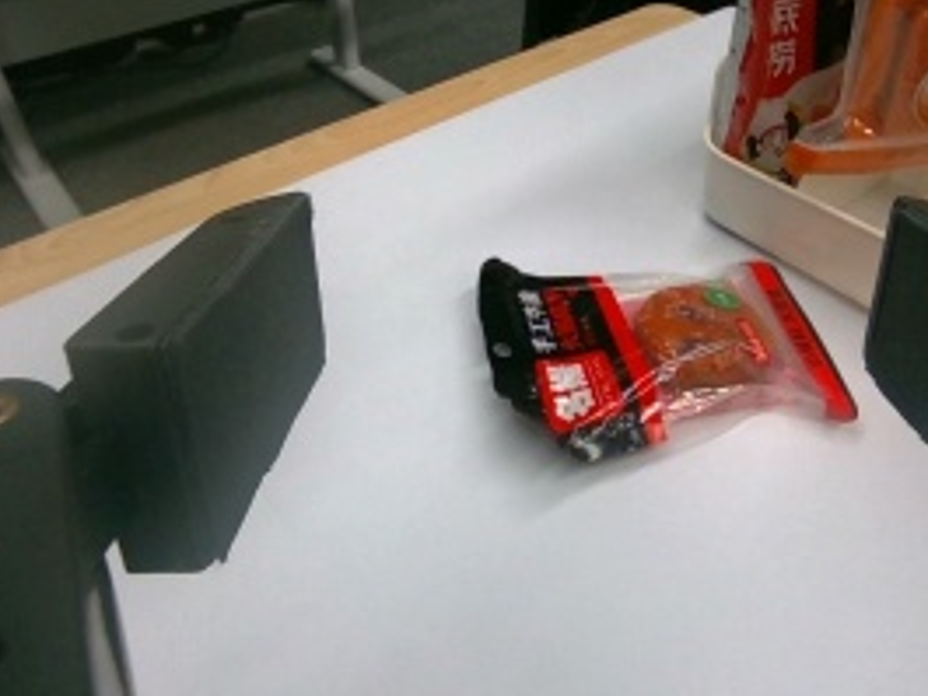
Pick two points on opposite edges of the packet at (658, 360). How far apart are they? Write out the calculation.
Actual size ≈ 14.9 cm
Edge pixels: (488, 360), (828, 360)
Apparent size = 828 − 488 = 340 px
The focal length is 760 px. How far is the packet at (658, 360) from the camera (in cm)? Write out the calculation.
Distance from the camera = focal length × actual size / apparent size = 760 × 14.9 / 340 = 33.3 cm
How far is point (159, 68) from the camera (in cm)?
199.6
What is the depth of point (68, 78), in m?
1.92
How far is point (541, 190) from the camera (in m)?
0.45
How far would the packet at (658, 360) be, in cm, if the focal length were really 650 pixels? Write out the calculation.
Distance from the camera = focal length × actual size / apparent size = 650 × 14.9 / 340 = 28.5 cm
